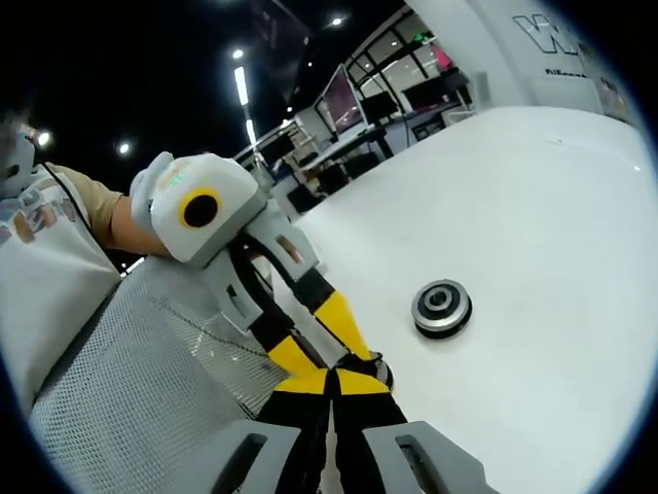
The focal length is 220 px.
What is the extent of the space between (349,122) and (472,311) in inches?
29.33

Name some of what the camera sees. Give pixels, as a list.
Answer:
- white wall [576, 46]

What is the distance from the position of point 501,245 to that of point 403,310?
108 mm

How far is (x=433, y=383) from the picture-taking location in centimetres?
10.8

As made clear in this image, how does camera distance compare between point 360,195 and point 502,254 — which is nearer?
point 502,254

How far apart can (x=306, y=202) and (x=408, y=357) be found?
3.25 metres

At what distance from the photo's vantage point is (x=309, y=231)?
0.45 m

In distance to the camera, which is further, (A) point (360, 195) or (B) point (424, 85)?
(B) point (424, 85)

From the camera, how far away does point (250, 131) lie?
3.38m

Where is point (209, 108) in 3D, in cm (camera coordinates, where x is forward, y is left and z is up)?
(218.6, 176.7, 221.2)

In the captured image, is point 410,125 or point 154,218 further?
point 410,125

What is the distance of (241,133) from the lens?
3.36 meters

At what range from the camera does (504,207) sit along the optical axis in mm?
178

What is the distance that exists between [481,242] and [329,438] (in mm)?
205

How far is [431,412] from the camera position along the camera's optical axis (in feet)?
0.31

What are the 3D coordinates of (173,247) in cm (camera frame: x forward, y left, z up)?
(11.4, 10.3, 0.9)

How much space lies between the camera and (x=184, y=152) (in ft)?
8.89

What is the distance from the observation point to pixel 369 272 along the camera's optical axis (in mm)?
232
